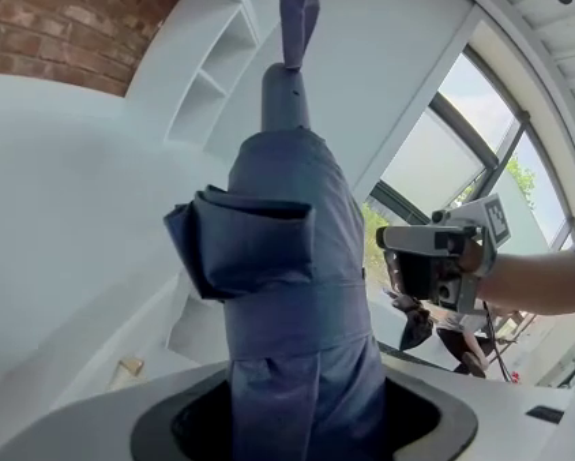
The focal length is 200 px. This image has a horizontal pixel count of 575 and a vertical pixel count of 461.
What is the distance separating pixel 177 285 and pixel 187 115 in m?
0.806

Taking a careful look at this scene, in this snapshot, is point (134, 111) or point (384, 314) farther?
point (384, 314)

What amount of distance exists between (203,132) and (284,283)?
3.028 ft

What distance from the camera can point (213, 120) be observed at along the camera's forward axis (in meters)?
0.800

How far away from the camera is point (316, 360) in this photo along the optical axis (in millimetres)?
64

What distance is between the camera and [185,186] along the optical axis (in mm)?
387

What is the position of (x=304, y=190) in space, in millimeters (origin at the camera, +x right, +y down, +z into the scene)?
(7, -16, 83)

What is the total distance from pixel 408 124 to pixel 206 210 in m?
1.325

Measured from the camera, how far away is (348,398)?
0.060 meters

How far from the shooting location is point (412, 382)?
2.51 inches

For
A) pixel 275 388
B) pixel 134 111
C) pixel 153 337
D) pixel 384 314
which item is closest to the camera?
pixel 275 388

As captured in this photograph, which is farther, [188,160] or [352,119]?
[352,119]

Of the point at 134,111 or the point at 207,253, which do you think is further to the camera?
the point at 134,111

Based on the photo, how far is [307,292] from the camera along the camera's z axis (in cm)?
7.1

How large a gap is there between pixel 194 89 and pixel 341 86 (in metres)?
0.718

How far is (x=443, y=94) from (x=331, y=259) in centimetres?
193.5

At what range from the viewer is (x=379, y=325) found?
1408mm

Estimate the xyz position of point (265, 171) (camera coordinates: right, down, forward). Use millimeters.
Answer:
(-10, -26, 90)

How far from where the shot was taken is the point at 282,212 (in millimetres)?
73

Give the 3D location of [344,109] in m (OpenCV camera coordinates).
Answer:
(0.290, -0.649, 1.020)

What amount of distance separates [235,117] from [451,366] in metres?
2.807

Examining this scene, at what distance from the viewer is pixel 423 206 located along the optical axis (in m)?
1.505

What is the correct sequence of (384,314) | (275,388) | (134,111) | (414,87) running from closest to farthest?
(275,388), (134,111), (414,87), (384,314)
